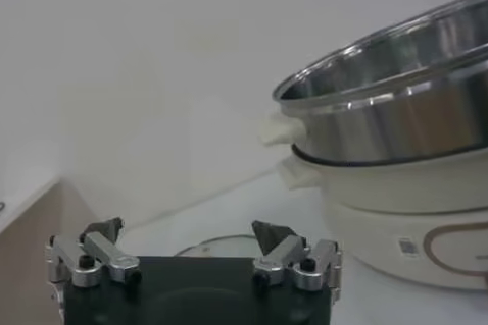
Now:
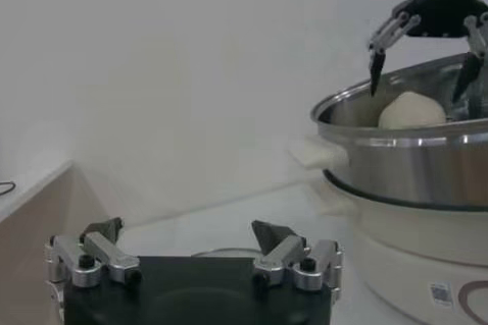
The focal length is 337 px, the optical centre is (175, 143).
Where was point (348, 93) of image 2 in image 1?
[308, 70]
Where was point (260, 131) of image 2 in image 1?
[239, 121]
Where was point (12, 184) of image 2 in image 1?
[2, 204]
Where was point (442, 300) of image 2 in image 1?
[410, 252]
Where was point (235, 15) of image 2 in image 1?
[197, 12]
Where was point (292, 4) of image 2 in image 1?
out of view
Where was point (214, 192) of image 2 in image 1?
[203, 186]
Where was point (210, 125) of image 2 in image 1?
[189, 122]
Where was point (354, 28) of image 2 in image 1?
[314, 8]
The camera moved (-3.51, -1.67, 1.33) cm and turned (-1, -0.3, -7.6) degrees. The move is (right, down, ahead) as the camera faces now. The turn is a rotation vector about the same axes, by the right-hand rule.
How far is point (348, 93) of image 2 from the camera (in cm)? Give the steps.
Match in image 1: (308, 70)
Lens distortion: small
With the camera's turn undone = (308, 70) rotated by (1, 0.3, 7.6) degrees = (319, 82)
Parallax in x = 319 − 348 = -29 px
Pixels from centre = 319 − 175 = 144 px
Depth = (focal length × move right − pixels from centre × move ahead) ÷ parallax = (337 × (-3.51) − 144 × 1.33) ÷ (-29) = (-1182.87 − 191.52) ÷ (-29) = -1374.39 ÷ (-29) = 47.4 cm
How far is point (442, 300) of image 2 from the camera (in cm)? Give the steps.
Match in image 1: (410, 252)
Lens distortion: small
With the camera's turn undone = (410, 252) rotated by (1, 0.3, 7.6) degrees = (395, 276)
Parallax in x = 395 − 442 = -47 px
Pixels from centre = 395 − 175 = 220 px
Depth = (focal length × move right − pixels from centre × move ahead) ÷ parallax = (337 × (-3.51) − 220 × 1.33) ÷ (-47) = (-1182.87 − 292.6) ÷ (-47) = -1475.47 ÷ (-47) = 31.4 cm
